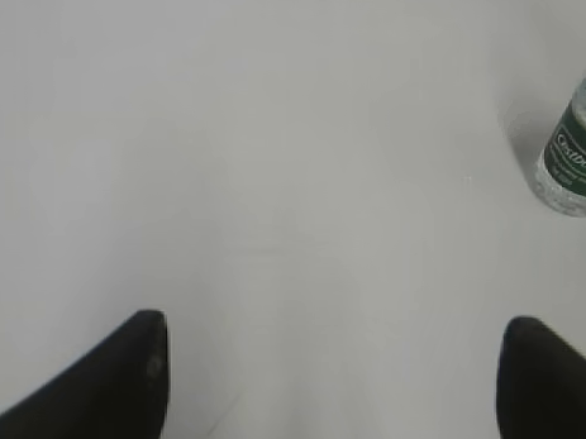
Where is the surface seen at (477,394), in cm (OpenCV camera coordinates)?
(10.5, 9.9, 35.8)

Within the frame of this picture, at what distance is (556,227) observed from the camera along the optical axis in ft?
1.390

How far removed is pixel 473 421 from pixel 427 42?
33.0cm

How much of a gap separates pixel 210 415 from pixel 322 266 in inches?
4.45

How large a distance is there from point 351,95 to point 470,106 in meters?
0.097

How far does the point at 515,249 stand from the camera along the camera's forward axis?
413 mm

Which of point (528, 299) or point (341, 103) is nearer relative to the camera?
point (528, 299)

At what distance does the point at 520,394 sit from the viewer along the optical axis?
4.28 inches

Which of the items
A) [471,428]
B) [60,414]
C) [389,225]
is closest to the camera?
[60,414]

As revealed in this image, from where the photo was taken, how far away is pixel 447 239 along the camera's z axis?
1.372ft

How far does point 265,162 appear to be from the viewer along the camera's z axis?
458 millimetres

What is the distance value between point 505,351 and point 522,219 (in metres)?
0.334

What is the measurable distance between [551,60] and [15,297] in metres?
0.453

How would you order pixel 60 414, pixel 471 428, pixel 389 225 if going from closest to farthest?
pixel 60 414 → pixel 471 428 → pixel 389 225

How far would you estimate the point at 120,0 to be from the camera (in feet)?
1.876

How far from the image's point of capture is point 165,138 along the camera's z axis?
1.549ft

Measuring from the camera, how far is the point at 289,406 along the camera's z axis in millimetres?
355

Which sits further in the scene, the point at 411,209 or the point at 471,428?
the point at 411,209

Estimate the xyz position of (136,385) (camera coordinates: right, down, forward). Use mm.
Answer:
(-25, 26, 104)

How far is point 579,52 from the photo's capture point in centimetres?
53.2

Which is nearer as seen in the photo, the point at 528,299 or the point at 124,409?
the point at 124,409

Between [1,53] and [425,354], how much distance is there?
416 millimetres

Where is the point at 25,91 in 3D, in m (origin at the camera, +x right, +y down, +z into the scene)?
(-0.209, -0.101, 0.500)
